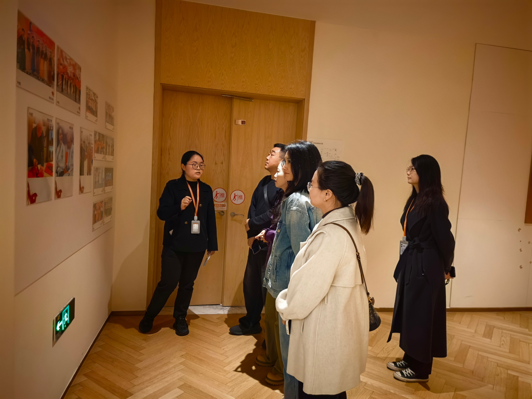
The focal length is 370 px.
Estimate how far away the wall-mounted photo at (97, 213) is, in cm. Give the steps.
Edges: (98, 201), (97, 228)
Real size ≈ 21.3 cm
Apparent size = √((98 - 97)² + (228 - 201)²) = 27 px
Depth = focal length × real size / apparent size = 370 × 21.3 / 27 = 291.9 cm
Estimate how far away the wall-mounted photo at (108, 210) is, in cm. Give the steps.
Edges: (108, 197), (107, 222)
Real size ≈ 21.4 cm
Apparent size = √((108 - 107)² + (222 - 197)²) = 25 px
Depth = focal length × real size / apparent size = 370 × 21.4 / 25 = 316.7 cm
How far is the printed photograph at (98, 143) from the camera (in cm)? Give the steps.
Edges: (99, 132), (99, 160)
Real size ≈ 20.9 cm
Apparent size = 160 - 132 = 28 px
Depth = focal length × real size / apparent size = 370 × 20.9 / 28 = 276.2 cm
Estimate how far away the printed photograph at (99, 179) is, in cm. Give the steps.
Edges: (98, 167), (98, 194)
Real size ≈ 21.1 cm
Apparent size = 194 - 167 = 27 px
Depth = focal length × real size / apparent size = 370 × 21.1 / 27 = 289.1 cm
